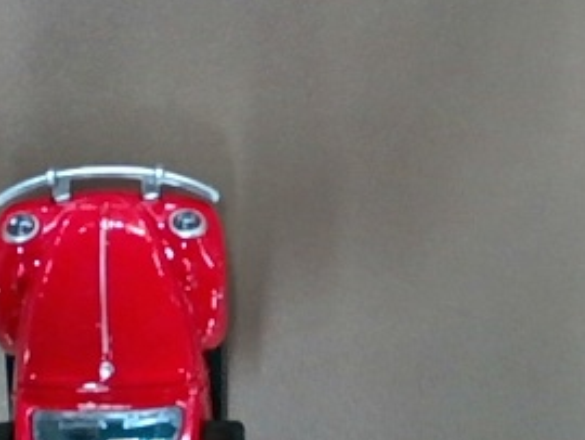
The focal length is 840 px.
**If you measured straight from the spot at <326, 92> to the toy near <107, 425> with a ruler, what would you get, in inches? Tell me briefly.**
My estimate is 2.9 inches.

**Which has more distance from the camera: the spot at <94, 386> or the spot at <317, 98>? Tell me briefly.**
Farther: the spot at <317, 98>

**Is the toy near <107, 425> further away from the camera than the spot at <326, 92>?**
no

**Estimate the camera's range to the spot at <102, 259>. Use inches. Tell me briefly.**
The spot at <102, 259> sits about 5.5 inches away.

**How far does the spot at <315, 399> lie from the point of view of this shot, in inches? Tell me briefly.**
I'd say 7.0 inches.

**Is the spot at <440, 226> nearer the camera than the spot at <154, 332> is?**
no

**Could you work out the distance between the spot at <94, 386> and the spot at <317, 98>, in inches? Tell me briefly.**
Straight line: 2.6 inches.

